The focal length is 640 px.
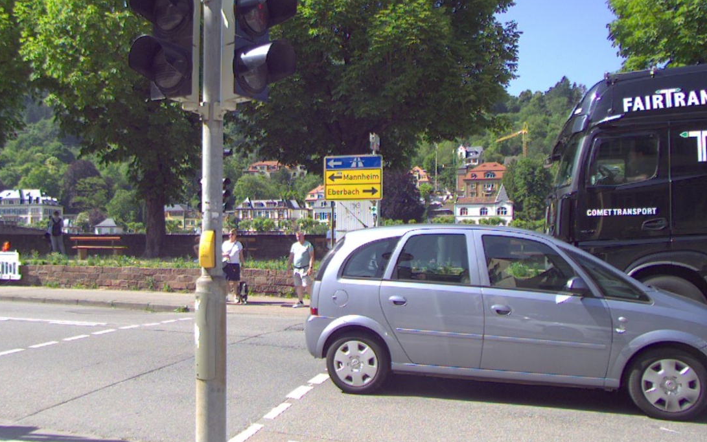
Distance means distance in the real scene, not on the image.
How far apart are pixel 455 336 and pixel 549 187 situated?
4.85 metres

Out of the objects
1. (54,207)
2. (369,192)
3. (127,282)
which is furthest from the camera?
(54,207)

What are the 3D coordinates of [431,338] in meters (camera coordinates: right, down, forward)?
(0.69, 1.05, 6.06)

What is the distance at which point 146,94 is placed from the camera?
3.06 m

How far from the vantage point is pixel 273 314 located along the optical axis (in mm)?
6382

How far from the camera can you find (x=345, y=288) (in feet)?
20.4

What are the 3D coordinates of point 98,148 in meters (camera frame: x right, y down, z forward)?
(-10.36, -2.84, 24.76)

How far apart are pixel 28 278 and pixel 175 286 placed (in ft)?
17.2

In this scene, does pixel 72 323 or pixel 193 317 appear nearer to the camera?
pixel 72 323

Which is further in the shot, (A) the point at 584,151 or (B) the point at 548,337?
(A) the point at 584,151

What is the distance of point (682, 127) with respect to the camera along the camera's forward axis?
961cm

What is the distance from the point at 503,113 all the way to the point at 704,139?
10.2m

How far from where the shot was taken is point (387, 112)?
23583mm

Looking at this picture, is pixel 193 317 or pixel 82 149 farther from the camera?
pixel 82 149

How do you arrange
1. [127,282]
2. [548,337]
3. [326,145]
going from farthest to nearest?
[326,145] > [127,282] > [548,337]

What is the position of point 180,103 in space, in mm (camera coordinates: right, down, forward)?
(-887, -580, 3188)

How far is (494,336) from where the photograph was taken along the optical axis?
19.6 feet

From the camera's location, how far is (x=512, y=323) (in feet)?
19.6

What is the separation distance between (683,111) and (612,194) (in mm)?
1386

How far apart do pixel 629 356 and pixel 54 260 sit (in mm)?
17162

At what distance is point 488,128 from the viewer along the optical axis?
20.0 m

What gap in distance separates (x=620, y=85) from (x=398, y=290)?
550 centimetres

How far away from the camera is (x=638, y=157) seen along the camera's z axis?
32.6 ft
